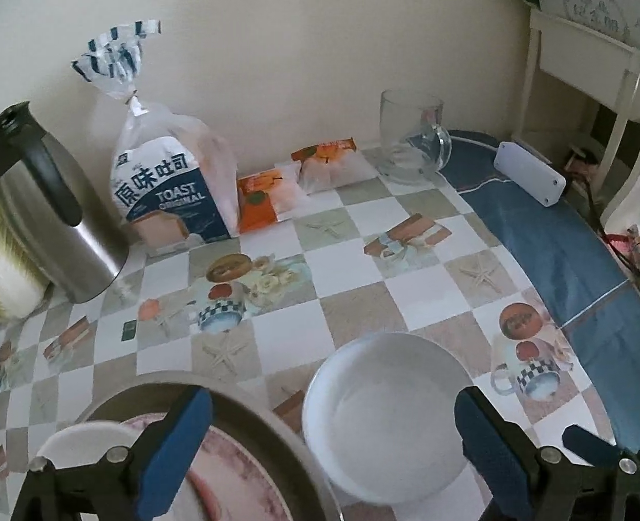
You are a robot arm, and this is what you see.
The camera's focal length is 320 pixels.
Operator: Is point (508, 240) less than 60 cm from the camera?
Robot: Yes.
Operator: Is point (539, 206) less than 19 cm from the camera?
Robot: No.
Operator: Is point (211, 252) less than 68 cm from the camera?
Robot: Yes.
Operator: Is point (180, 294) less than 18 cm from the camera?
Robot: No.
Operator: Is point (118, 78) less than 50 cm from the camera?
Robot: Yes.
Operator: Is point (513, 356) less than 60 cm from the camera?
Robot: Yes.
